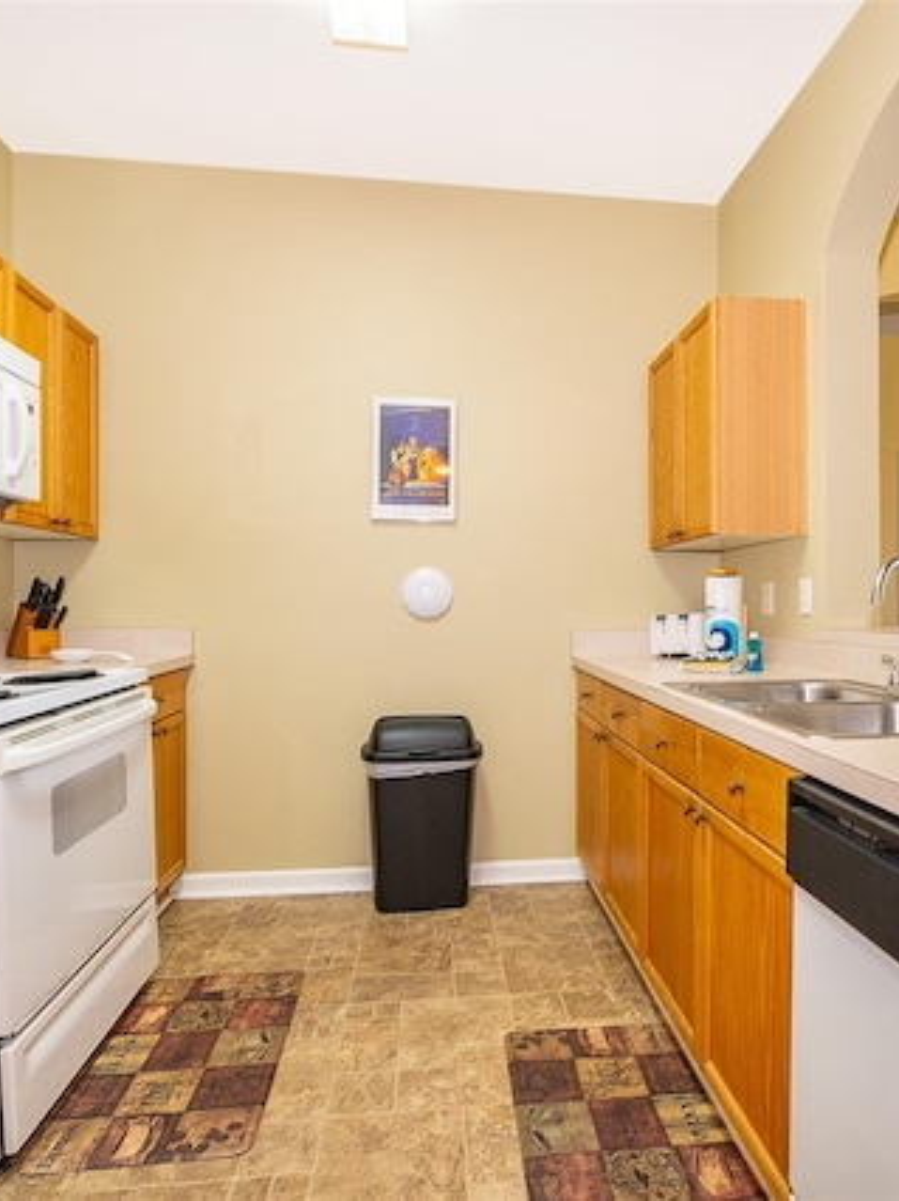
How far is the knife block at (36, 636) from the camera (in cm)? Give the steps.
Endpoints: (6, 641), (61, 641)
Real size ≈ 19.6 cm
Apparent size = 61 - 6 = 55 px
Focal length ≈ 760 px
Distance = focal length × real size / apparent size = 760 × 19.6 / 55 = 270.8 cm
